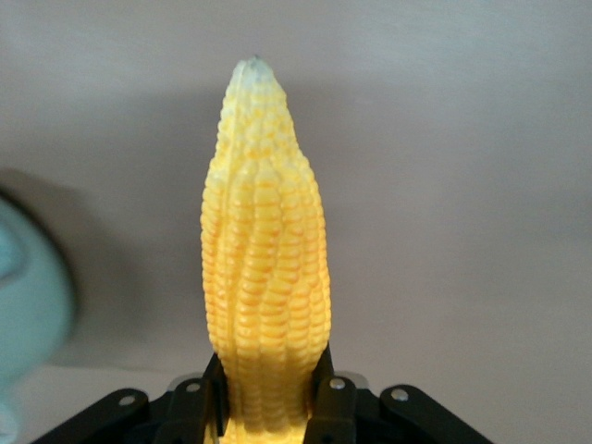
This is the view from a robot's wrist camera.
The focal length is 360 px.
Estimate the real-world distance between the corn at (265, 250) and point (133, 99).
10.4 inches
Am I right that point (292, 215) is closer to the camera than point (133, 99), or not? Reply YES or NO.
YES
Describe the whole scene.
A yellow ear of corn is held upright between the black jaws of a gripper. Behind it is a plain grey surface with soft shadows. A blurry, rounded teal object is partly in view at the left edge.
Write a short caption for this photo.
Corn held in a black gripper
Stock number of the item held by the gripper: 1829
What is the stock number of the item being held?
The stock number of the held item is 1829.
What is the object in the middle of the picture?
It is a yellow ear of corn, which may be a toy or a model.
